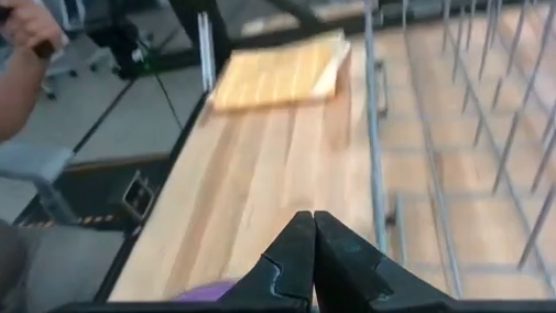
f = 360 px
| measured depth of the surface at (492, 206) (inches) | 14 |
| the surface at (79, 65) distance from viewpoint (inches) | 145 |
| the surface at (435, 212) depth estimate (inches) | 14 |
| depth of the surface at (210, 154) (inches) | 22 |
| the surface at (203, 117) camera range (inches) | 26 |
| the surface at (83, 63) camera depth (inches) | 144 |
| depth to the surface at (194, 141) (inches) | 24 |
